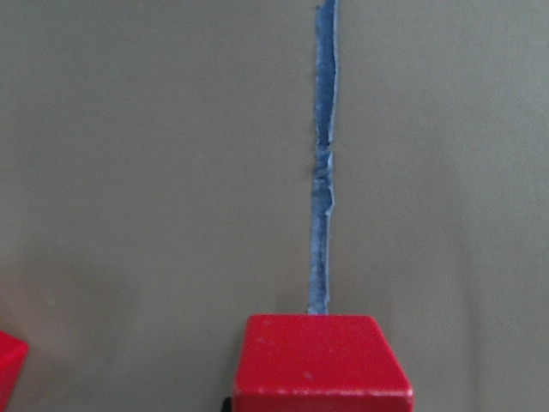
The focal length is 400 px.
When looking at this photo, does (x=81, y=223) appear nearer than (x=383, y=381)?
No

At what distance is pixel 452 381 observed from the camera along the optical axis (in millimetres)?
170

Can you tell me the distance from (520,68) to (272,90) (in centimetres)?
10.2

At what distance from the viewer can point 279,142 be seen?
16.6 centimetres

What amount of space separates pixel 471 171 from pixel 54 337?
0.629ft

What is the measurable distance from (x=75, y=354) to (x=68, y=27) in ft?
0.46

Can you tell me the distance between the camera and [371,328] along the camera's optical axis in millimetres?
139

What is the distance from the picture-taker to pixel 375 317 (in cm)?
16.9

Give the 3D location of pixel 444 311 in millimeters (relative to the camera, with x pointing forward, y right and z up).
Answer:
(168, 72, -45)

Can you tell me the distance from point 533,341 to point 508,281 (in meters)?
0.03

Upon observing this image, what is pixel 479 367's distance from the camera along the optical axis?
0.17 m

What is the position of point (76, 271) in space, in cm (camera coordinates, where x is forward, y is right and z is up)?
(17.1, -8.6, -2.9)

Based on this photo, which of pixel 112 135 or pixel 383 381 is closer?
pixel 383 381

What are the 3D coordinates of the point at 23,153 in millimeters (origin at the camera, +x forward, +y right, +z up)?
(169, -107, 22)

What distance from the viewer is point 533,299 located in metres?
0.17

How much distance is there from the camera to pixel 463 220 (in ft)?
0.54

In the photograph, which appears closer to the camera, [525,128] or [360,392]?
[360,392]

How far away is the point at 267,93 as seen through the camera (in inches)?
6.48

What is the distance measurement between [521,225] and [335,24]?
4.46 inches

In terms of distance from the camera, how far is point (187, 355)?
0.17 metres

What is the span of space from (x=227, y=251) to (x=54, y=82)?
10.2 centimetres
